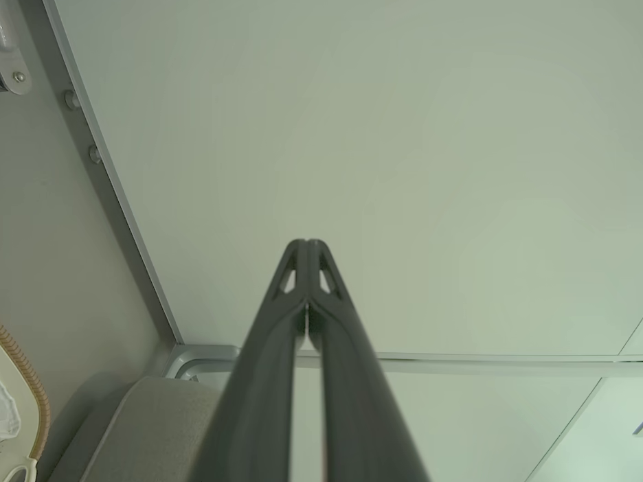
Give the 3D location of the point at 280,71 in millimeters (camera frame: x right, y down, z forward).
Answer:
(-63, -267, 511)

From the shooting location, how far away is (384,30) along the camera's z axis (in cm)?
47.5

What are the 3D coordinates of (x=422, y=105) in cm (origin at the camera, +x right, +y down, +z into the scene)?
(16.0, -21.5, 53.1)

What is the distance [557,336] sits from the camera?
0.805 m

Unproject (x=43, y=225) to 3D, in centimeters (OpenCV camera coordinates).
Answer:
(-47.8, -2.6, 53.3)

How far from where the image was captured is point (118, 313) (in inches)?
28.87

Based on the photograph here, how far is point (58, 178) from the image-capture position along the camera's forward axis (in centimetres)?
56.3

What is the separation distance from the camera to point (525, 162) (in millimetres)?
571

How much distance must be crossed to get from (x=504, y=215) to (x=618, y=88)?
9.79 inches

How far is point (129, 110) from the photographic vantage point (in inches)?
21.54

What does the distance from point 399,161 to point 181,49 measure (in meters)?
0.398

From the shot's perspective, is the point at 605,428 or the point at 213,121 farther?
the point at 605,428

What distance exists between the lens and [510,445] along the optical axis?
105.9cm

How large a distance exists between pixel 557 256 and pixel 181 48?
0.773 m

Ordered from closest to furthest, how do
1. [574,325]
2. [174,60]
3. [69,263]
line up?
[174,60] → [69,263] → [574,325]

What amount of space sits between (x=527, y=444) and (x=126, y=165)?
1.335 m

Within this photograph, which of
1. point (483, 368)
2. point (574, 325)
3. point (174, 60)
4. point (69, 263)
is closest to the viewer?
point (174, 60)

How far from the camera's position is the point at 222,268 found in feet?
2.414

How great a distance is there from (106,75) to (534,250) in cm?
83.8

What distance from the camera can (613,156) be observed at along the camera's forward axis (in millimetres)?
557

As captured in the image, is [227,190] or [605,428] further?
[605,428]

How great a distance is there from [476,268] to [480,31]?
43.3cm

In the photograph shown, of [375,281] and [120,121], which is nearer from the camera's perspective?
[120,121]
